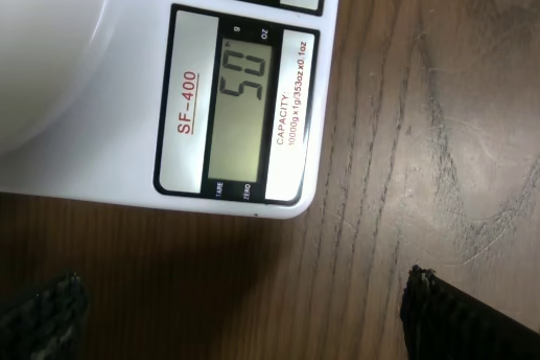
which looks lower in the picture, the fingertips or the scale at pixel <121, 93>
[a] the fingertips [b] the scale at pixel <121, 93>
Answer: [a]
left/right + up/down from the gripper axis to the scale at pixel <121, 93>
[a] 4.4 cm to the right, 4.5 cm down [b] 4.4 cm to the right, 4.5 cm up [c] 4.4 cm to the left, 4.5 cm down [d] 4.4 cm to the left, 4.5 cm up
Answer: [d]
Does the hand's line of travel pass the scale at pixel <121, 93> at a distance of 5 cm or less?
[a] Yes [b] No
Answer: [b]
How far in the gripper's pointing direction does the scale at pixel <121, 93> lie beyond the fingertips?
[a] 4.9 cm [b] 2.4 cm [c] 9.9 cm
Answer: [a]
